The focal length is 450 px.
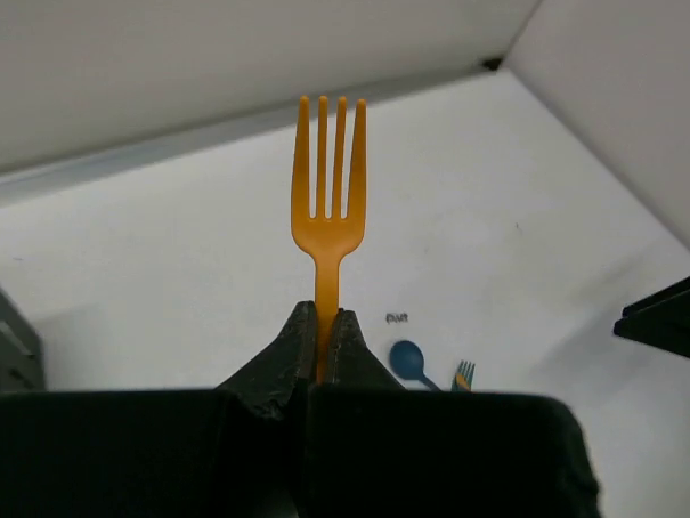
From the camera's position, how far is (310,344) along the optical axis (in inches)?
4.28

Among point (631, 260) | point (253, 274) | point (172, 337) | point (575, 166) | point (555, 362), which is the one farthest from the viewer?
point (575, 166)

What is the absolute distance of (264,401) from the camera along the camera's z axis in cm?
7.2

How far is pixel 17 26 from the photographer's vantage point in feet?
1.297

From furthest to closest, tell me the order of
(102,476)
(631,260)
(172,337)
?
1. (631,260)
2. (172,337)
3. (102,476)

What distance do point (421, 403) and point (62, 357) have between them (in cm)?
45.4

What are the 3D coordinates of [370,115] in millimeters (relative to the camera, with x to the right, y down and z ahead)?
(38, -216, 681)

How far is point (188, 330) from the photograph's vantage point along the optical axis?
17.40 inches

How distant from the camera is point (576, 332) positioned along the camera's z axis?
1.908 feet

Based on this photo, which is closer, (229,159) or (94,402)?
(94,402)

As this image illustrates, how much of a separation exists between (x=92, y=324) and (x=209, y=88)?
330mm

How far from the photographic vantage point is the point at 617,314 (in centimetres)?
61.9

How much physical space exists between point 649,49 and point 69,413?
89.4cm

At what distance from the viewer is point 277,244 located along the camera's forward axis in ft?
1.709

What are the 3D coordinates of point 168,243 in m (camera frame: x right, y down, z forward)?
(-0.191, -0.016, 0.483)

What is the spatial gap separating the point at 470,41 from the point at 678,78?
342 millimetres

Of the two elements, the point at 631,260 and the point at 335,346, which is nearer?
the point at 335,346

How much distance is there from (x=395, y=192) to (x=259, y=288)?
0.241 m

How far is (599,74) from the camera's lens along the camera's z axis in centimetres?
76.8

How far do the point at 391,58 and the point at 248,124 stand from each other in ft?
0.981

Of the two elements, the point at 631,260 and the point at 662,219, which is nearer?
the point at 631,260

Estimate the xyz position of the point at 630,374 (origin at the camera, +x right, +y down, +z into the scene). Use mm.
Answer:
(369, 150, 571)

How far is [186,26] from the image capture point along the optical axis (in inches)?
19.19
